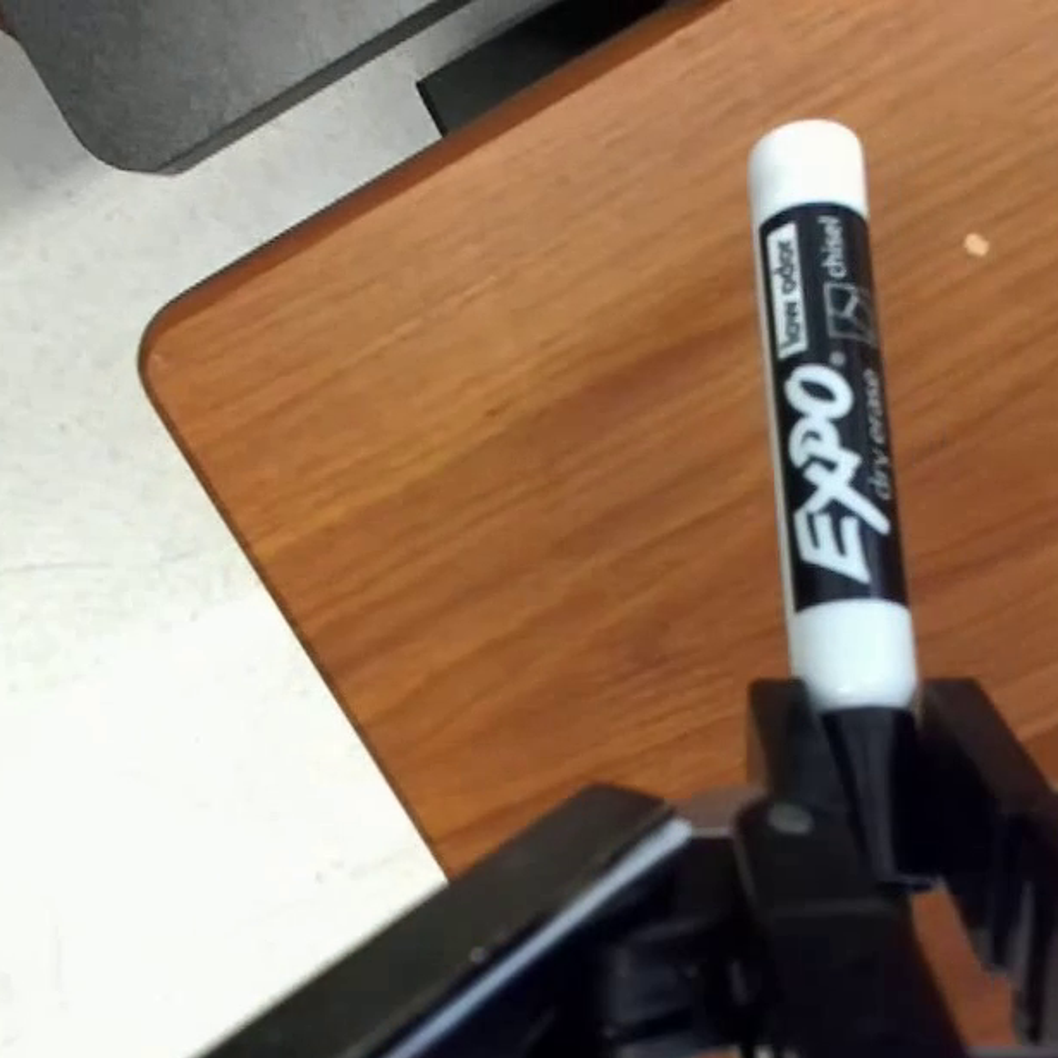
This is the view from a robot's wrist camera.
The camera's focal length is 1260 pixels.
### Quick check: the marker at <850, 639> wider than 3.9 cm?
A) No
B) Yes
A

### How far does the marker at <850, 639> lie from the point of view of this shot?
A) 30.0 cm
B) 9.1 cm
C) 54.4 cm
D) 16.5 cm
D

